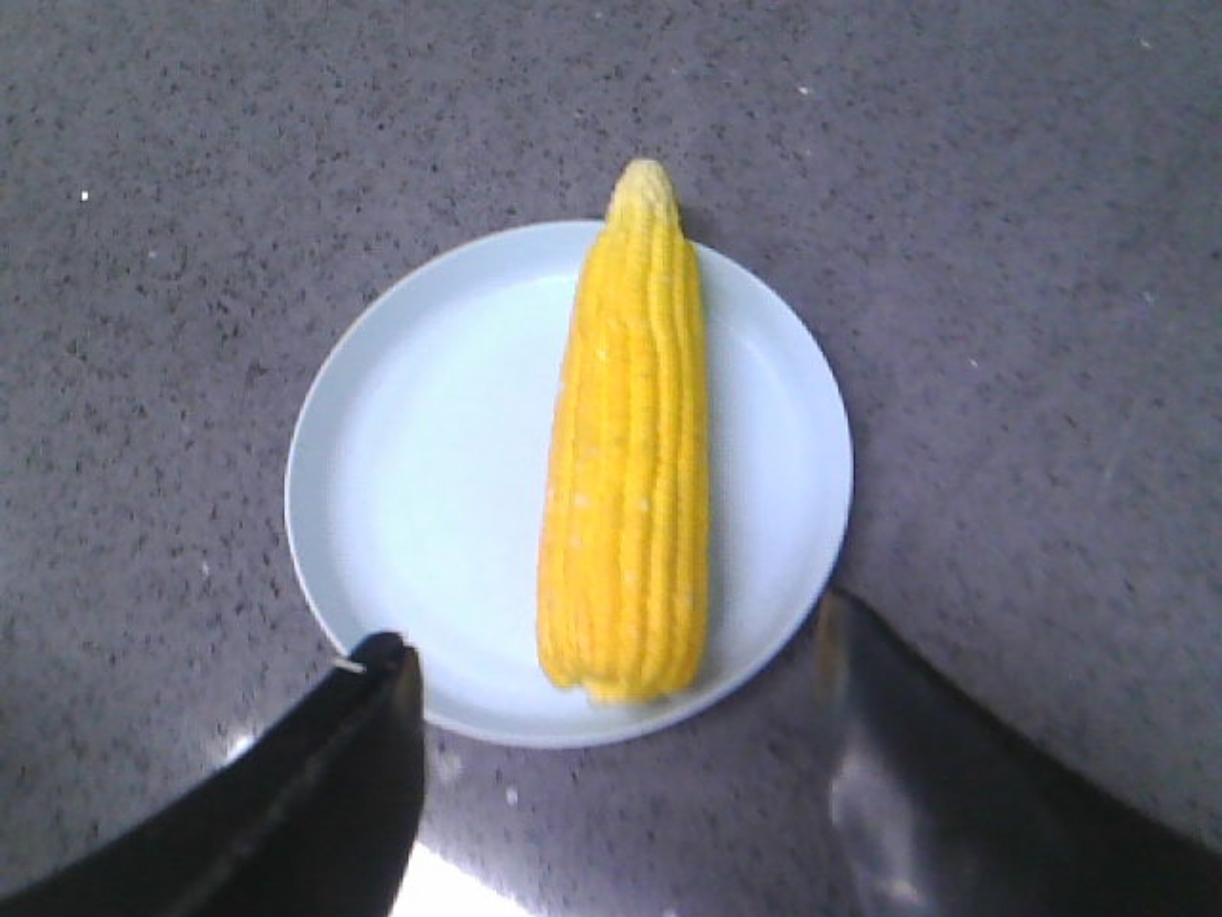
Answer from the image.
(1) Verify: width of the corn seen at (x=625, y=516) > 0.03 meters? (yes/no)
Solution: Yes.
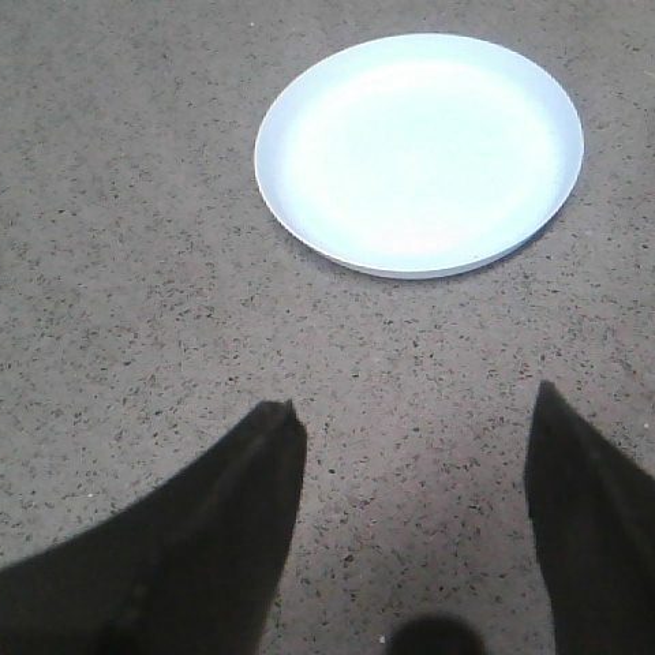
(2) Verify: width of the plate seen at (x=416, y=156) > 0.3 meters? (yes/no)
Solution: No.
